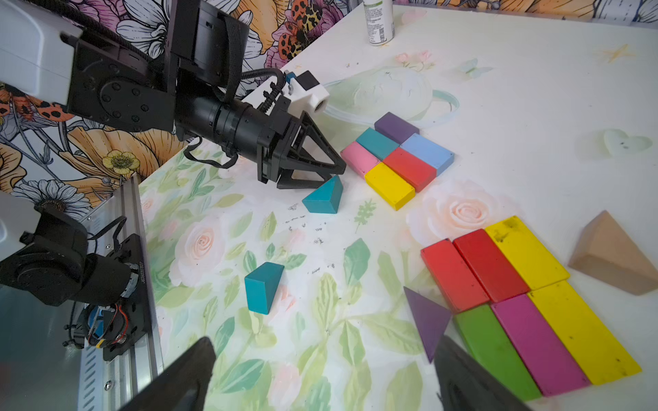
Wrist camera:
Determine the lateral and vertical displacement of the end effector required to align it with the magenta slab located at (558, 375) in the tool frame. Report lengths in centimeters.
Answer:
Shift 16.1 cm to the right and 7.5 cm down.
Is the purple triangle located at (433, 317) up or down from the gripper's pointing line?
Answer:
You'd move down.
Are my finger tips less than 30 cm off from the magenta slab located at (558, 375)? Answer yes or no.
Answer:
Yes
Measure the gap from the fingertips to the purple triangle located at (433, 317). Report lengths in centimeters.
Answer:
13.1 cm, roughly.
